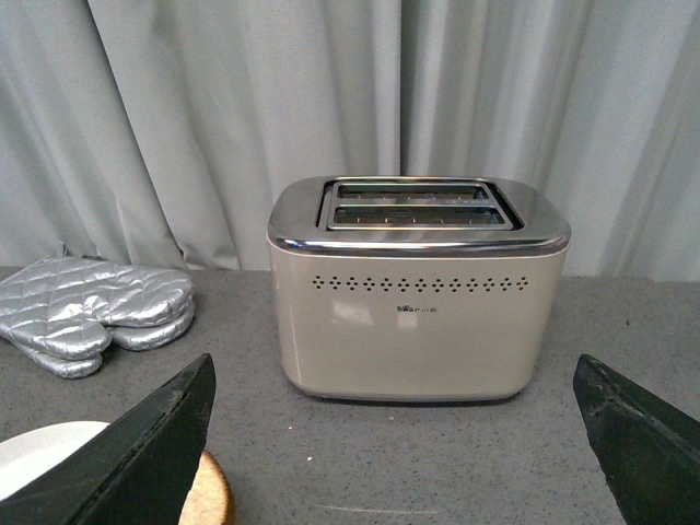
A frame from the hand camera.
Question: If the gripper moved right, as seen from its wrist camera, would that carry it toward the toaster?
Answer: yes

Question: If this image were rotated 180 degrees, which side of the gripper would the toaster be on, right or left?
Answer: left

